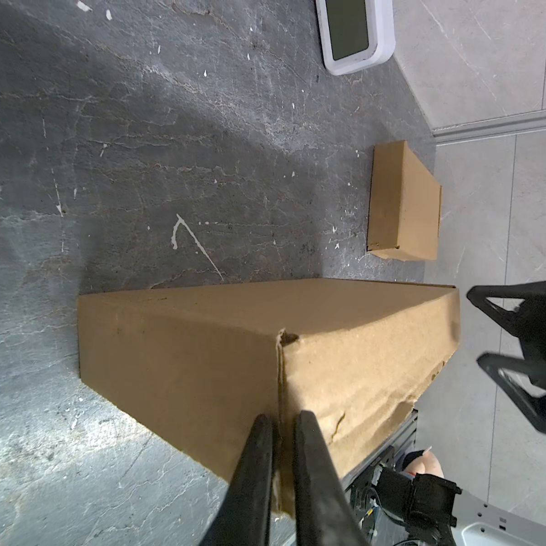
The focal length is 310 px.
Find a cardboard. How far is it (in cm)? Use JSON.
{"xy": [201, 357], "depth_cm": 11.1}
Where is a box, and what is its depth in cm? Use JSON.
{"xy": [404, 188], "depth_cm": 49.0}
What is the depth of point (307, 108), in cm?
35.9
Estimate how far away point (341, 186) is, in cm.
43.5
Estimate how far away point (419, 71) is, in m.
0.647
